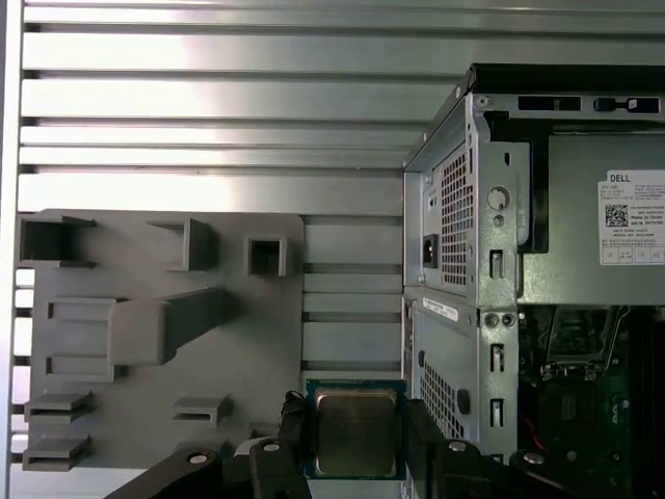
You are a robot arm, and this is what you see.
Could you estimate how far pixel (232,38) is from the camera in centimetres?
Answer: Approximately 34.1 cm
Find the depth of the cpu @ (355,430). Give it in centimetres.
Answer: Approximately 14.9 cm
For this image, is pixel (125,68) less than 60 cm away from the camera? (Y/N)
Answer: Y
